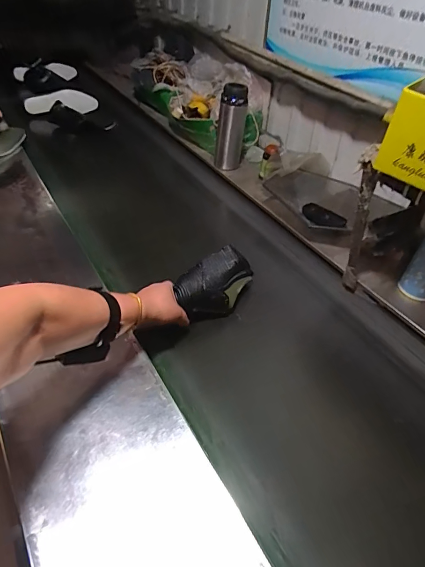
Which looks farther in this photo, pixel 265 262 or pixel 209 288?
pixel 265 262

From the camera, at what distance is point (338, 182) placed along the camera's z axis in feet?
3.49

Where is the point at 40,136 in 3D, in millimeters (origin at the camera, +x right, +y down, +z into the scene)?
(-647, -552, 1413)

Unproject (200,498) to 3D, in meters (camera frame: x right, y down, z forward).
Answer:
(-0.015, 0.268, 0.469)

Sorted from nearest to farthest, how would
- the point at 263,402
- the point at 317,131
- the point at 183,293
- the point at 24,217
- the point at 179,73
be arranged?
the point at 263,402, the point at 183,293, the point at 24,217, the point at 317,131, the point at 179,73

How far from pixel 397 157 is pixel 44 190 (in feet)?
2.69

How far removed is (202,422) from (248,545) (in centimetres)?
17.6

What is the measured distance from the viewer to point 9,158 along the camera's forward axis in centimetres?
109.1

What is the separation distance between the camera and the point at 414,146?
1.774ft

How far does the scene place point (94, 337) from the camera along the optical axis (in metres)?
0.48

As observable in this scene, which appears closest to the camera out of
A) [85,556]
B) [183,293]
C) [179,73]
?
[85,556]

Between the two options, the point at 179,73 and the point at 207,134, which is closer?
the point at 207,134

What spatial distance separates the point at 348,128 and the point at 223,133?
34.7cm

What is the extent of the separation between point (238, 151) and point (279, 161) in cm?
15.9

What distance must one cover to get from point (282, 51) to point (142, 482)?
3.675ft

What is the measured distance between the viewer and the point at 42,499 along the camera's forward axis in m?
0.45

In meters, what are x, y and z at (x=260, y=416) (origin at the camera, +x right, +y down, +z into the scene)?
(0.076, 0.211, 0.594)

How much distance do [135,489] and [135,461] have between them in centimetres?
3.3

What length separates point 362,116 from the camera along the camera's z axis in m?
0.87

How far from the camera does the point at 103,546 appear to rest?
43.6cm

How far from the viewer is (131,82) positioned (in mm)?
1629

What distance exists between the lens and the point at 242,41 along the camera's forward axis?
116.0 centimetres

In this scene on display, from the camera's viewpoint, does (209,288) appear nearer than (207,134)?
Yes
